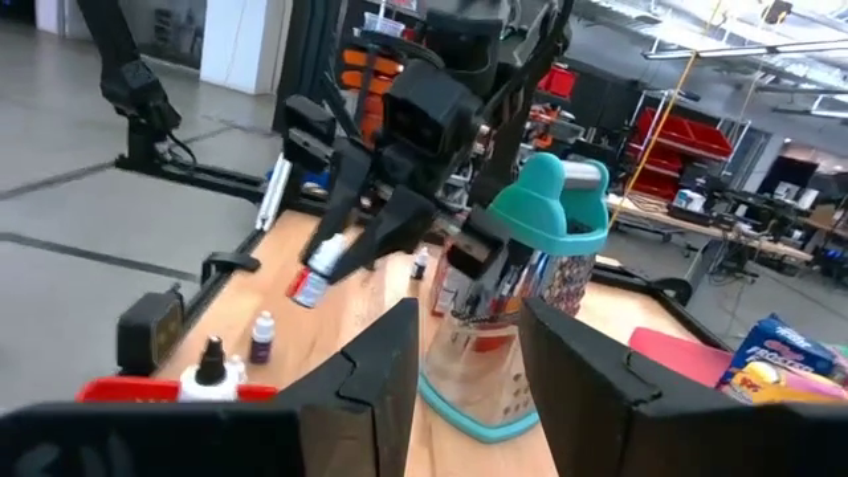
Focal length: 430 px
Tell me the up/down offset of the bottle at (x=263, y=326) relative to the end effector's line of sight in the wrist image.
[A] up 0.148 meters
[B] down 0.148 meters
[B] down 0.148 meters
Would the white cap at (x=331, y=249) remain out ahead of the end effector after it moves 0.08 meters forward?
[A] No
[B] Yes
[B] Yes
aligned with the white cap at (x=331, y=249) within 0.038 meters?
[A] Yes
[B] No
[B] No
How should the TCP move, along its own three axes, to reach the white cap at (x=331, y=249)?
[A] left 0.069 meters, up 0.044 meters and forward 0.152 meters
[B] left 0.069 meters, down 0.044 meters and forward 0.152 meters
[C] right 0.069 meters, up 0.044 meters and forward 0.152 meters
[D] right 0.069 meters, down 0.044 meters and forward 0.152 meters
[B] left 0.069 meters, down 0.044 meters and forward 0.152 meters
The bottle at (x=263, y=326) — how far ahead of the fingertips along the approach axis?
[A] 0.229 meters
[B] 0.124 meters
[A] 0.229 meters
